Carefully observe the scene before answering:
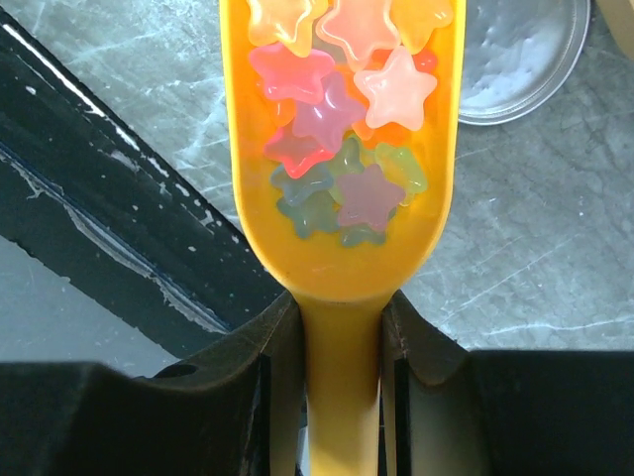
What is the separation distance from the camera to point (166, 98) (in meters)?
0.236

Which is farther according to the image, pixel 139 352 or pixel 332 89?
pixel 139 352

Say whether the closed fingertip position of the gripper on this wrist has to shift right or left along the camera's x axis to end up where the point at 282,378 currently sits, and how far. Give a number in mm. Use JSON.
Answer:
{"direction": "left", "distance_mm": 18}

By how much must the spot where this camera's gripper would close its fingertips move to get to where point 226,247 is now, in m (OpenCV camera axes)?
(-0.068, -0.012, 0.133)

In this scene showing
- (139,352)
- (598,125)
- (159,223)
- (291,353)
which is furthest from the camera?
(139,352)

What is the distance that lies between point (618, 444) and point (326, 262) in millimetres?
96

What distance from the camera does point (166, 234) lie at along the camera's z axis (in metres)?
0.281

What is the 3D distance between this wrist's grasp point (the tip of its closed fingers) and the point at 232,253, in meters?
0.150

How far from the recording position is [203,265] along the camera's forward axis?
291 millimetres

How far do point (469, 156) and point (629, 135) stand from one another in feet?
0.287

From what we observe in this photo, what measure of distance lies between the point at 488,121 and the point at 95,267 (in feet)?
0.851

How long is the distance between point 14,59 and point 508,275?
0.999 feet

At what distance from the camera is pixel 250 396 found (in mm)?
69

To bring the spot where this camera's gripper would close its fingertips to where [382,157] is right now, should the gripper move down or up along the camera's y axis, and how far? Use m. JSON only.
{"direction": "up", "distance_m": 0.040}

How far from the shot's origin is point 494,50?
0.202 meters

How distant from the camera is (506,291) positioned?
27.9 centimetres

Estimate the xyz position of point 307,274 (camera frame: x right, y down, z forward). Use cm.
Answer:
(-0.2, 1.0, 12.0)

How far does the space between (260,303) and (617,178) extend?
0.783ft

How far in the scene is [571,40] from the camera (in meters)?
0.194

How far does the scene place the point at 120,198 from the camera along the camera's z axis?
0.270 meters

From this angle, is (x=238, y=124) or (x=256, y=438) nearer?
(x=256, y=438)

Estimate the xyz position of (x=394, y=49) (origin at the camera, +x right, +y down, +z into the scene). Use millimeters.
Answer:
(20, -48, 107)

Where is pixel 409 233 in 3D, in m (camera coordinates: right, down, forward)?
(0.026, -0.001, 0.119)

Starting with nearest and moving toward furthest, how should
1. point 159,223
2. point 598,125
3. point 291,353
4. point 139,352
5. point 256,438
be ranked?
point 256,438 < point 291,353 < point 598,125 < point 159,223 < point 139,352

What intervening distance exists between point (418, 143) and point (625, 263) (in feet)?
0.751

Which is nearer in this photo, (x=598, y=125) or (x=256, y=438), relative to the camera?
(x=256, y=438)

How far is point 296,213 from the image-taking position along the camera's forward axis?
124 mm
